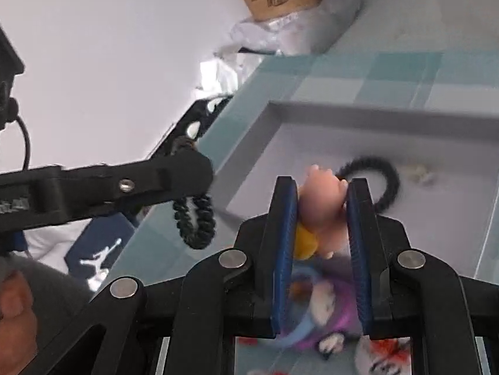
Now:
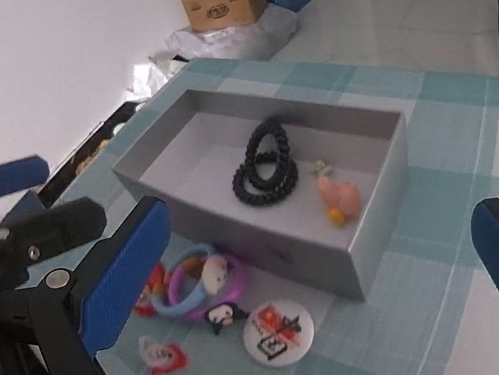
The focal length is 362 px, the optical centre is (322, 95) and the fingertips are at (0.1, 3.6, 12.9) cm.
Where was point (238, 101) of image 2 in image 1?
[325, 112]
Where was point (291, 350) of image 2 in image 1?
[405, 372]
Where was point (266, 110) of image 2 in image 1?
[356, 118]
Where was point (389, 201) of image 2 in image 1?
out of view
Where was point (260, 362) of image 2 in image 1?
out of view
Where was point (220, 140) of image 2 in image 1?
[309, 148]
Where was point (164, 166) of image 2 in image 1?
[255, 183]
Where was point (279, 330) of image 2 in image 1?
[392, 353]
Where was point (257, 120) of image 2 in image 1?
[348, 128]
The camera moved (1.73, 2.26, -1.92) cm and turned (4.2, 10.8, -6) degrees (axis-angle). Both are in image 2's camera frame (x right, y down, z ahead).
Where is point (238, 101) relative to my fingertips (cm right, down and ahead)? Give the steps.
Same point in image 1: (325, 112)
Lens distortion: small
Corrected for the turn = (325, 112) rotated by (-4.2, -10.8, 6) degrees = (253, 136)
Disparity in y = 136 - 101 = 35 px
Pixels from centre = 136 - 95 = 41 px
Depth = (focal length * move down - pixels from centre * move ahead) / disparity = (362 * 2.26 - 41 * (-1.92)) / 35 = (818.12 - (-78.72)) / 35 = 896.84 / 35 = 25.6 cm
Right of the camera ≈ -6.1 cm
Down from the camera ≈ 0.5 cm
From the fingertips = (right, down, depth) - fingertips = (-6.1, 0.5, 25.6) - (0.1, 3.6, 12.9) = (-6.2, -3.1, 12.7) cm
Would closing now pinch that exact spot? no
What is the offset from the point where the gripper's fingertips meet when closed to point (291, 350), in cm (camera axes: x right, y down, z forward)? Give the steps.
Same point in image 1: (405, 372)
Lens distortion: too large to triangulate
Depth ≈ 15.6 cm
Right of the camera ≈ -1.6 cm
Down from the camera ≈ 13.5 cm
From the fingertips = (right, down, depth) - fingertips = (-1.6, 13.5, 15.6) - (0.1, 3.6, 12.9) = (-1.7, 9.9, 2.7) cm
Would closing now pinch that exact spot? no
